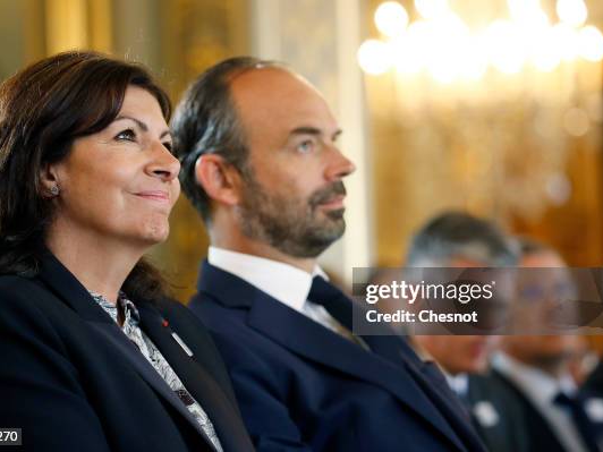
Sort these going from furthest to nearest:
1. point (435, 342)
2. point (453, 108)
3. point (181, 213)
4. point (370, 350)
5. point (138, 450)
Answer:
point (453, 108), point (181, 213), point (435, 342), point (370, 350), point (138, 450)

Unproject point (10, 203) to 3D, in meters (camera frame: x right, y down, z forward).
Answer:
(-0.44, -0.03, 3.35)

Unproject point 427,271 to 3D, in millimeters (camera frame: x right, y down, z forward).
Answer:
(332, 119, 5775)

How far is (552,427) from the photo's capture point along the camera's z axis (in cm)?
659

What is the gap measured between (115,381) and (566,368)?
4.42 metres

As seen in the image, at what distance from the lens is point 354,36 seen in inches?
497

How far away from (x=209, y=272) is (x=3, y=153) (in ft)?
4.41

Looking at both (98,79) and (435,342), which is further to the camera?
(435,342)

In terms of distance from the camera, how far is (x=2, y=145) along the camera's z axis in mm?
3367

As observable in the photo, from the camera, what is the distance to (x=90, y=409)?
3.04m

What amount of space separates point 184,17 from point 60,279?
899 centimetres

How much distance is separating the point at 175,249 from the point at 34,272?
864 centimetres

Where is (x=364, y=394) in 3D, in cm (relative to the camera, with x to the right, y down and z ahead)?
(12, 32, 420)

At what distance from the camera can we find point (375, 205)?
17.1 meters

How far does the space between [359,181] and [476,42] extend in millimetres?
1093

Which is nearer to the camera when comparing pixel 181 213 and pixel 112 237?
pixel 112 237

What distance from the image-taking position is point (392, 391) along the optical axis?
13.9 feet

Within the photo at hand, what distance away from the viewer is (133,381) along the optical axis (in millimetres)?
3194

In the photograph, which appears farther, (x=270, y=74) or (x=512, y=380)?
(x=512, y=380)

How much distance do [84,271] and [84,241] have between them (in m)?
0.05

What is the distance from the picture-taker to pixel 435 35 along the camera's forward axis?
12934 mm

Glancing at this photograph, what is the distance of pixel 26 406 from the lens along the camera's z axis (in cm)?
295

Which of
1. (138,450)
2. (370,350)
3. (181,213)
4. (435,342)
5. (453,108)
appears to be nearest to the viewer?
(138,450)
